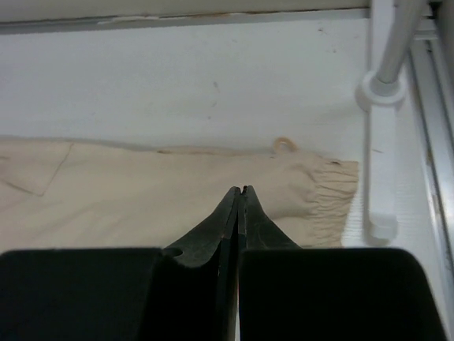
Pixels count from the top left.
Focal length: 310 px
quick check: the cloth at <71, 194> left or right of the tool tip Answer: Left.
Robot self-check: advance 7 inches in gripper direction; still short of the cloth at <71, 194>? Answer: No.
